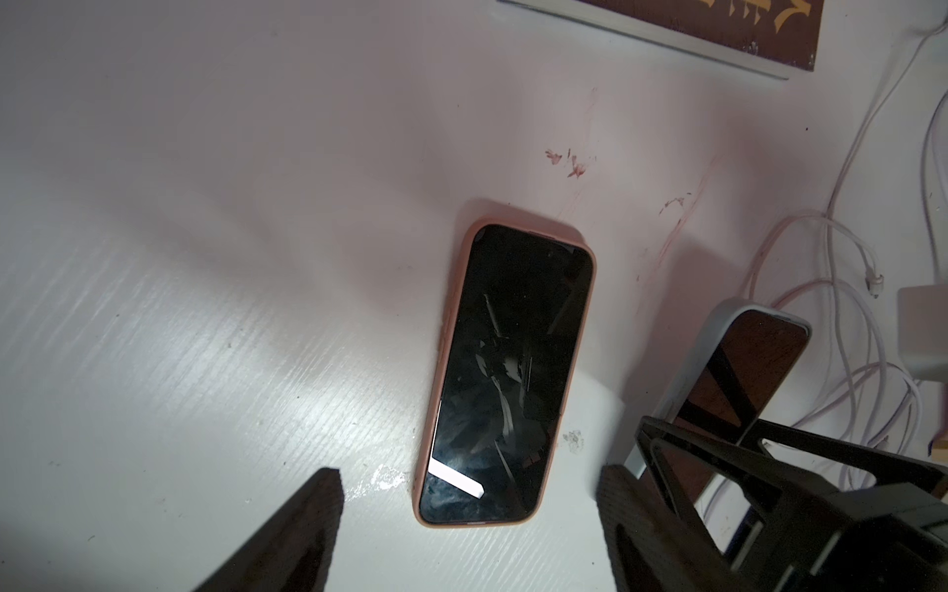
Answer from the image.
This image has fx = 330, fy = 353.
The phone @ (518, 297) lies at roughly 0.17m from the camera.
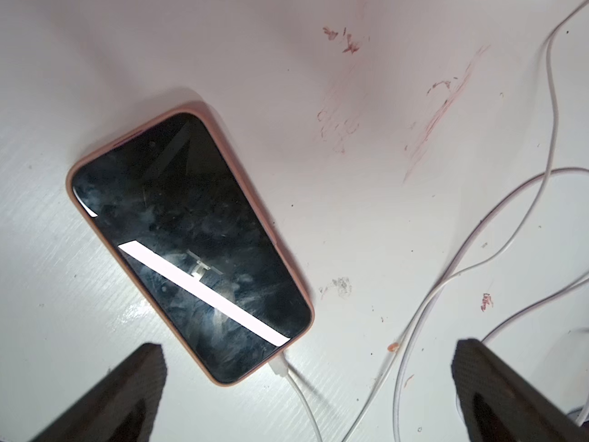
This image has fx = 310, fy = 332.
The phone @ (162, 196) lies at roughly 0.16m from the camera.
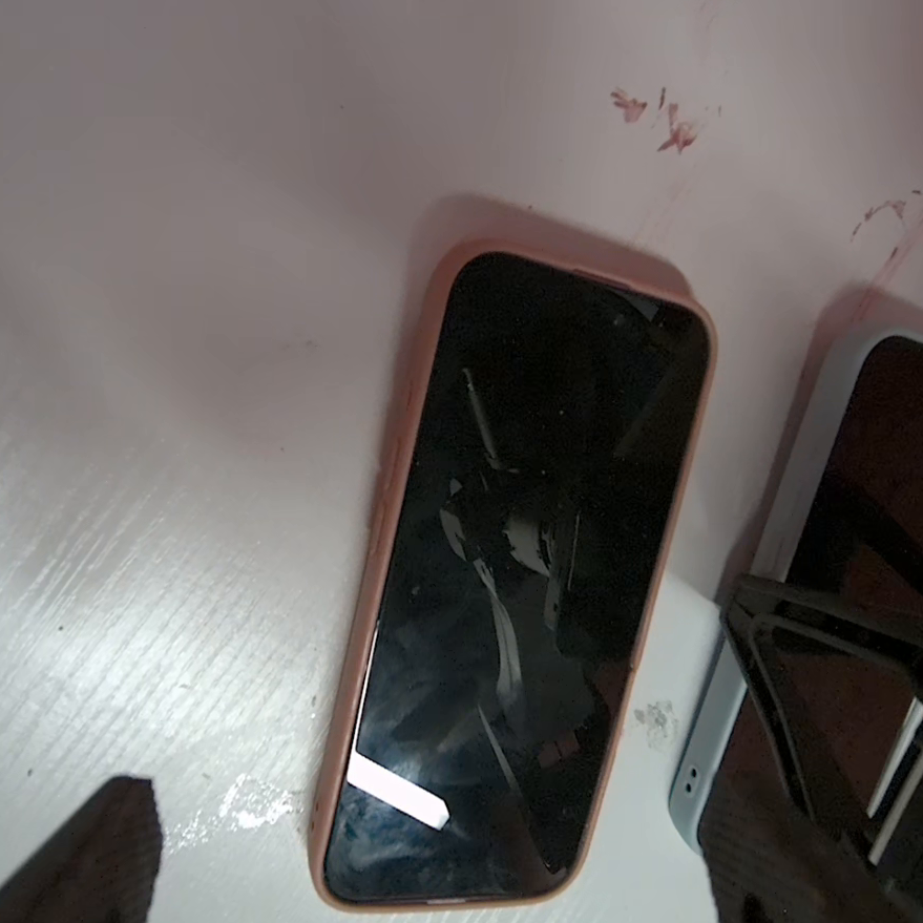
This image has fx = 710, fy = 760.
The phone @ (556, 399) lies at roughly 0.17m from the camera.
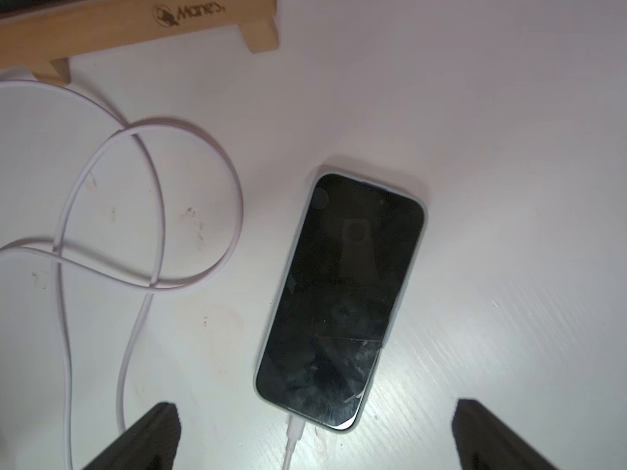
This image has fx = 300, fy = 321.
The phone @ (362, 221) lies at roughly 0.18m from the camera.
